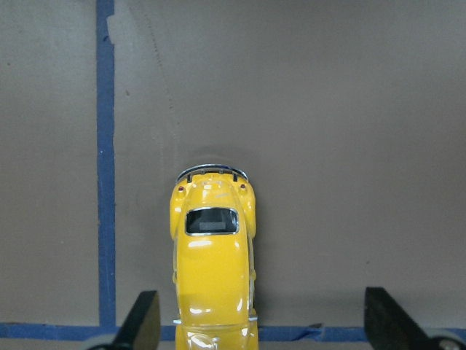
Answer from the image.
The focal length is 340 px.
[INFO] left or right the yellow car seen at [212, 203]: Left
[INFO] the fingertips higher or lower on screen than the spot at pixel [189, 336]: Higher
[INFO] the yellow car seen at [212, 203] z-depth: 177 millimeters
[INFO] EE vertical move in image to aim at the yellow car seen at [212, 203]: Up
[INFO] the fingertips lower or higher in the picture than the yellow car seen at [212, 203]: Lower
